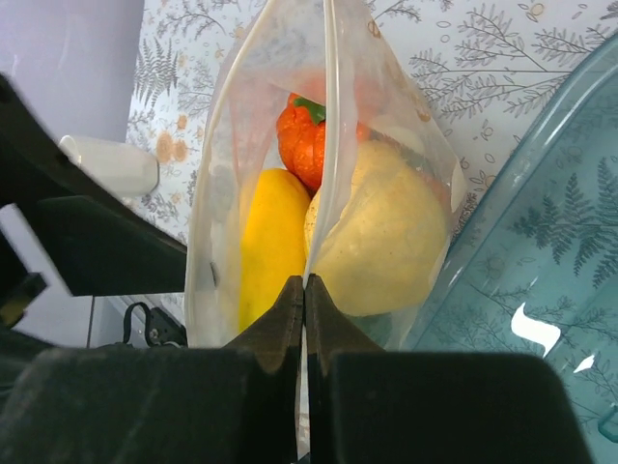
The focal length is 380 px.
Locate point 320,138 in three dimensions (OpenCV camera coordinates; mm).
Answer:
(6, -58, 228)

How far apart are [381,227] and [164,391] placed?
156 millimetres

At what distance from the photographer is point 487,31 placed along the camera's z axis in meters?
0.274

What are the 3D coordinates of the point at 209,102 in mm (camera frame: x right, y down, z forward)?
(-126, -168, 476)

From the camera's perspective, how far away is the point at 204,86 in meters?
0.481

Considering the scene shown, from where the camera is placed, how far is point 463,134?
289mm

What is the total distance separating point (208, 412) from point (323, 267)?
0.469ft

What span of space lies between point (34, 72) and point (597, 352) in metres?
0.712

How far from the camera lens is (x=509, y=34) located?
10.43 inches

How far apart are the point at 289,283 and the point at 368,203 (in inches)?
2.61

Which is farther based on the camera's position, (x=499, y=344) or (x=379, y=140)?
(x=499, y=344)

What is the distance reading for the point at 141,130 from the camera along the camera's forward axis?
23.07 inches

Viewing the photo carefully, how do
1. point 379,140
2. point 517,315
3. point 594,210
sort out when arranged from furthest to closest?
1. point 517,315
2. point 594,210
3. point 379,140

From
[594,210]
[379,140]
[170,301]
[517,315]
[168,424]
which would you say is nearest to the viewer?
[168,424]

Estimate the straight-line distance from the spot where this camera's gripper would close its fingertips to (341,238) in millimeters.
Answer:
34

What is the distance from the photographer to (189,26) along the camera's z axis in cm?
49.3

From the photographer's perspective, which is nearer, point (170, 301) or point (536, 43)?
point (536, 43)

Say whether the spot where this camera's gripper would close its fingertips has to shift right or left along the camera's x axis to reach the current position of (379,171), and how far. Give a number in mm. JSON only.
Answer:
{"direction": "right", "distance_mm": 36}

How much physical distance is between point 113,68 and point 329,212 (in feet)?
1.977

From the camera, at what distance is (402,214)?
18.7 centimetres

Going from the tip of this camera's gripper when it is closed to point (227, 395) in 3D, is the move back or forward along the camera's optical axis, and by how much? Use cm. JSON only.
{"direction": "back", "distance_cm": 11.7}

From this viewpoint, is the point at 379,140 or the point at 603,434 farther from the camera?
the point at 603,434

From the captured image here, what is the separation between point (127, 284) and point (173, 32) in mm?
468

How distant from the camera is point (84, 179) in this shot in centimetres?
15.4

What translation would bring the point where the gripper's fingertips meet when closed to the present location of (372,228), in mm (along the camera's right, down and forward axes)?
(31, -23, 29)

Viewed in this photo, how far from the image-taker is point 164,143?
0.548m

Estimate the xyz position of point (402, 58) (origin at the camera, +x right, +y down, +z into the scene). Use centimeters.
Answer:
(7.8, -14.9, 31.5)
